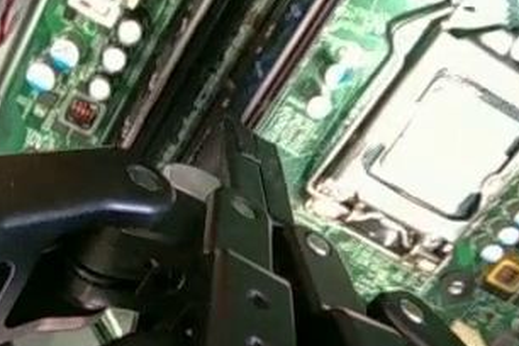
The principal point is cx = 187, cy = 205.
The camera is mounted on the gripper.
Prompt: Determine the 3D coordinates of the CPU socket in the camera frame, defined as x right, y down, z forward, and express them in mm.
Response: (74, -23, 188)

